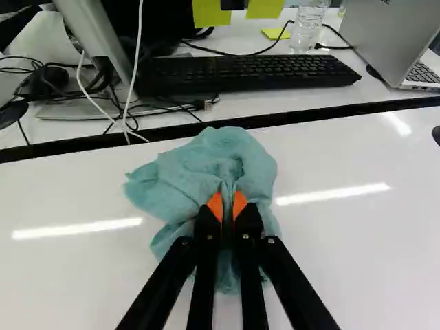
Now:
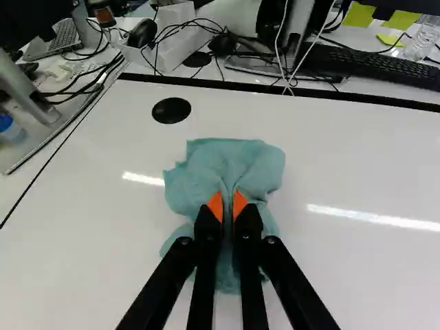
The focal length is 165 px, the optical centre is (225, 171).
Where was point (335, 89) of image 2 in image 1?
[198, 120]
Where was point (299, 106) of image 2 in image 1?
[141, 162]
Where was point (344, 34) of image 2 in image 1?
[222, 37]
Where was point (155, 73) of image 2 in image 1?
out of view
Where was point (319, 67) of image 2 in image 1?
[171, 92]
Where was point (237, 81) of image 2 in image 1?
[52, 140]
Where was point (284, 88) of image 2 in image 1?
[124, 134]
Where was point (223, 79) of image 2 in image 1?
[27, 143]
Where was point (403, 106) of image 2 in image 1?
[292, 120]
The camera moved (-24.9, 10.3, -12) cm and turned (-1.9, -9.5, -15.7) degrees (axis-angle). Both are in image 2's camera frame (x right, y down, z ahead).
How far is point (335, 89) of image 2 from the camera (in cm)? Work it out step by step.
Match in image 1: (198, 120)
Lens distortion: small
Without the rotation = (198, 120) rotated by (1.9, 9.5, 15.7) degrees = (241, 113)
Parallax in x = 241 − 335 = -94 px
Pixels from centre = 241 − 225 = 16 px
Depth = (focal length × move right − pixels from centre × move ahead) / parallax = (165 × (-24.9) − 16 × (-12)) / (-94) = (-4108.5 − (-192)) / (-94) = -3916.5 / (-94) = 41.7 cm
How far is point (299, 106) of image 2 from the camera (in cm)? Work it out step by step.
Match in image 1: (141, 162)
Lens distortion: small
Without the rotation = (141, 162) rotated by (1.9, 9.5, 15.7) degrees = (178, 140)
Parallax in x = 178 − 299 = -121 px
Pixels from centre = 178 − 225 = -47 px
Depth = (focal length × move right − pixels from centre × move ahead) / parallax = (165 × (-24.9) − (-47) × (-12)) / (-121) = (-4108.5 − 564) / (-121) = -4672.5 / (-121) = 38.6 cm
